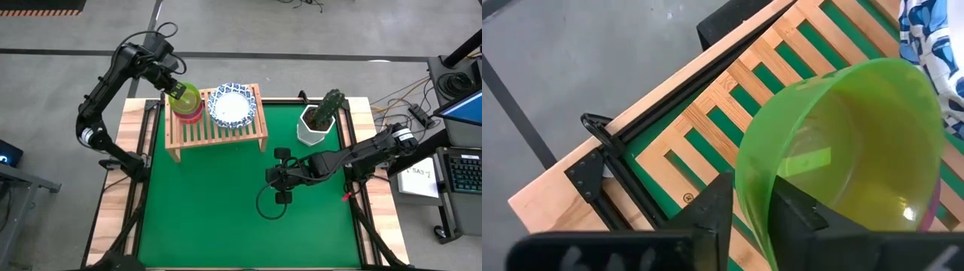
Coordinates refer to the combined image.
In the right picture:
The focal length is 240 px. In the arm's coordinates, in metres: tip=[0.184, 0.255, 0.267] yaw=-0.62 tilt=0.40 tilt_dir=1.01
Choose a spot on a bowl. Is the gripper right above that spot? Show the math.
Bowl: pixel (821, 162)
Spot straight below the gripper: (740, 166)
Offset right in the image ≈ 0.045 m
Offset up in the image ≈ 0.006 m
Image right, in the arm's axes = (cos(yaw), sin(yaw)) = (cos(-0.62), sin(-0.62)) = (0.814, -0.581)
Image up, in the arm's axes = (-sin(yaw), cos(yaw)) = (0.581, 0.814)
Move = offset right * image right + offset up * image up = 0.045 * (0.814, -0.581) + 0.006 * (0.581, 0.814) = (0.040, -0.021) m
Target = tip + move = (0.184, 0.255) + (0.040, -0.021) = (0.224, 0.234) m
Length of the move = sqrt(0.040^2 + (-0.021)^2) = 0.045 m
Lined up (within 0.02 m)? 0.045 >= 0.02, so no
